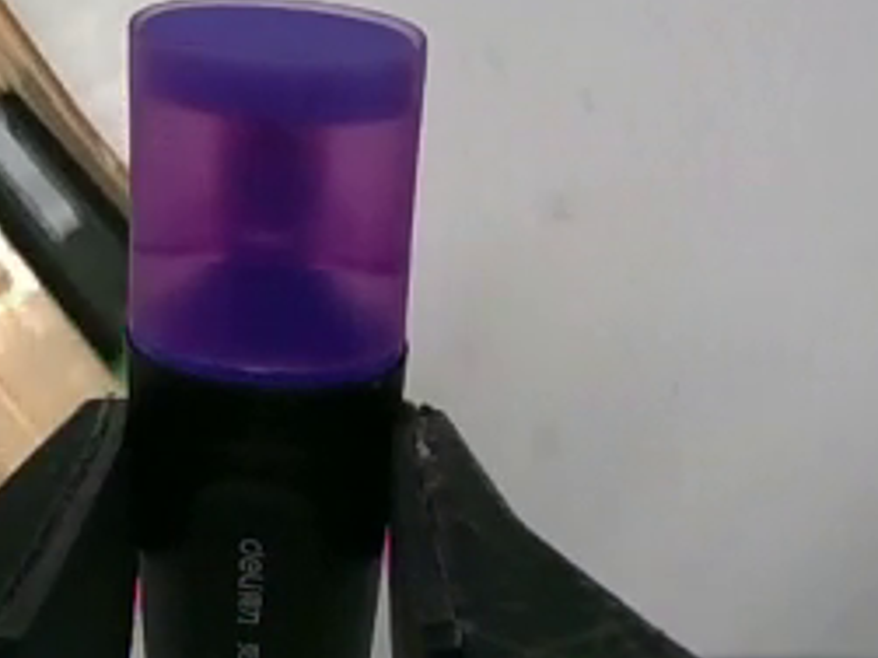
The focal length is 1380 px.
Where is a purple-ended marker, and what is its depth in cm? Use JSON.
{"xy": [278, 110], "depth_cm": 11.8}
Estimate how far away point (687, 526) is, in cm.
36.9
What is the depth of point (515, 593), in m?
0.091
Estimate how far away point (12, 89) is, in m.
0.347
